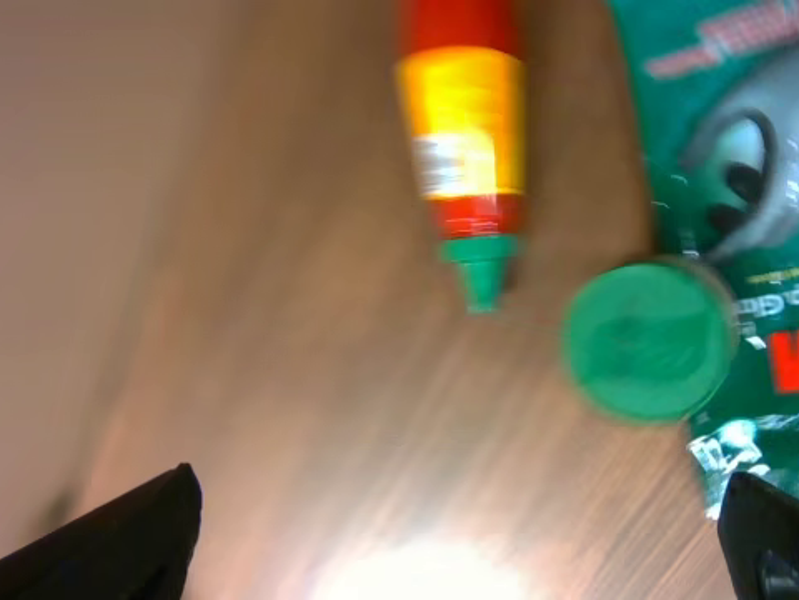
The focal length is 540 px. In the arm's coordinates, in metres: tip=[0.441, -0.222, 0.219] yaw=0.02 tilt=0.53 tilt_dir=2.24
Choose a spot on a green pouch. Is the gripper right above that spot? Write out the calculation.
Green pouch: pixel (794, 92)
Going straight down, the gripper lands at: (575, 375)
Offset right in the picture ≈ 0.097 m
Offset up in the picture ≈ 0.136 m
Picture right, in the arm's axes = (cos(yaw), sin(yaw)) = (cos(0.02), sin(0.02)) = (1.000, 0.020)
Picture up, in the arm's axes = (-sin(yaw), cos(yaw)) = (-0.020, 1.000)
Move = offset right × picture right + offset up × picture up = 0.097 × (1.000, 0.020) + 0.136 × (-0.020, 1.000) = (0.094, 0.138) m
Goal = tip + move = (0.441, -0.222) + (0.094, 0.138) = (0.535, -0.084) m
Length of the move = √(0.094² + 0.138²) = 0.167 m
Lined up (within 0.02 m)? 0.167 ≥ 0.02, so no
